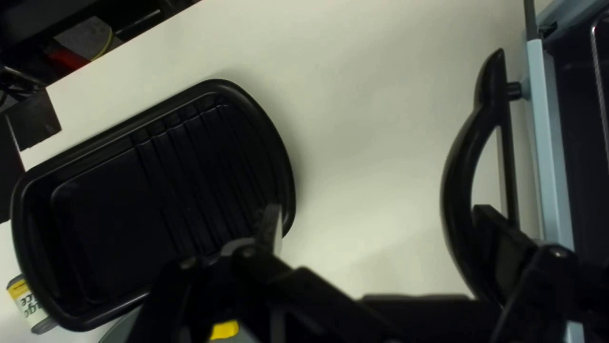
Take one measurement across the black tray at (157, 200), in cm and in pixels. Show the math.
Real size ≈ 25.9 cm
Opposite edges: (20, 268), (281, 139)
Apparent size = √((281 - 20)² + (268 - 139)²) = 291 px
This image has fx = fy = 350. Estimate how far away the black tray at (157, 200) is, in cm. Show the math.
Depth = focal length × real size / apparent size = 350 × 25.9 / 291 = 31.2 cm
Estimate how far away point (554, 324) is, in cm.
7.7
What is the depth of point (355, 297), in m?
0.307
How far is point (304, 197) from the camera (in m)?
0.318
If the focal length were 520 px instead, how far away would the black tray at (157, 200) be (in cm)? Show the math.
Depth = focal length × real size / apparent size = 520 × 25.9 / 291 = 46.3 cm
